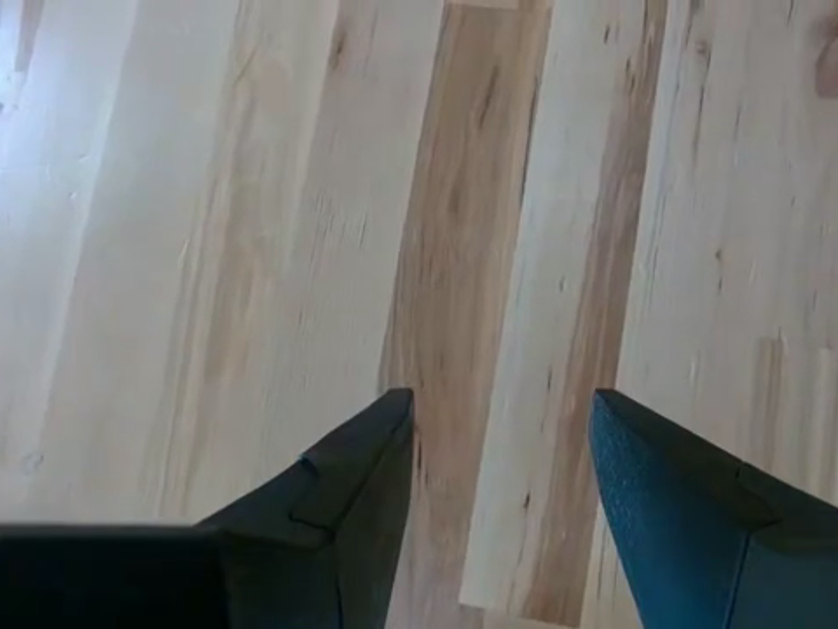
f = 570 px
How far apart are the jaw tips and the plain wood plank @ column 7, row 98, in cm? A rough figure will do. 27 centimetres.
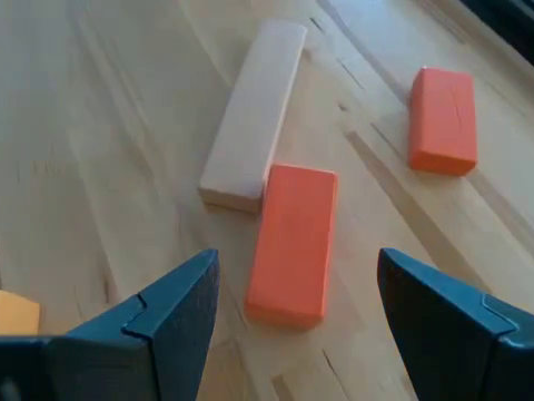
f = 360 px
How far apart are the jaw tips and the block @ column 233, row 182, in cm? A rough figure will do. 7 centimetres.
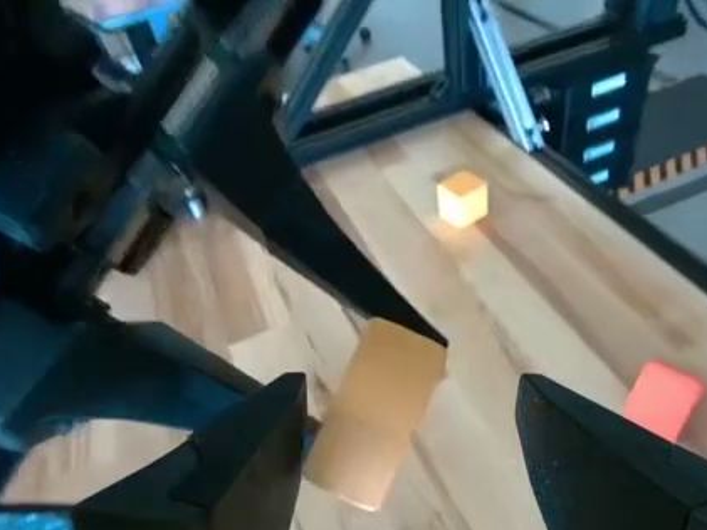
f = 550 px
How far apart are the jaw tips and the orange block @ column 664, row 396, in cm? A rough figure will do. 24 centimetres.
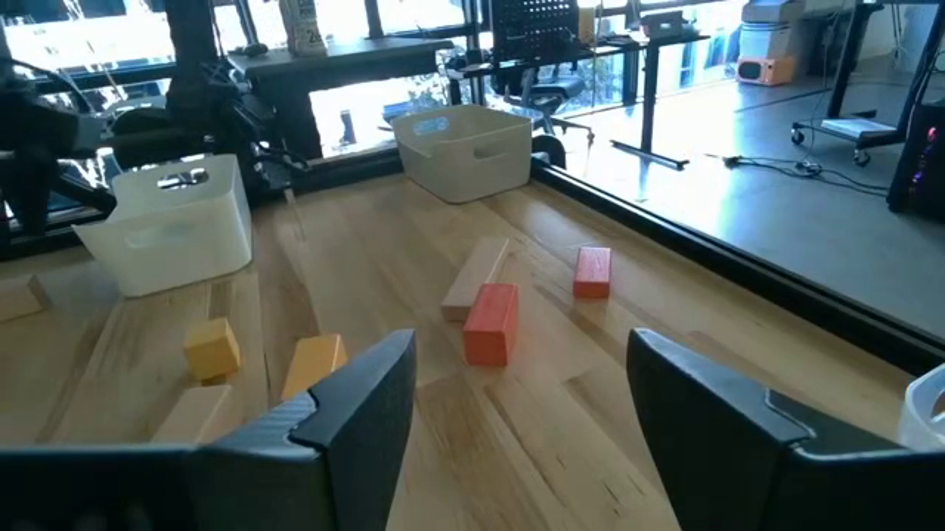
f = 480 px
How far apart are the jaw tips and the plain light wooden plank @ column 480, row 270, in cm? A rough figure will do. 32 centimetres.
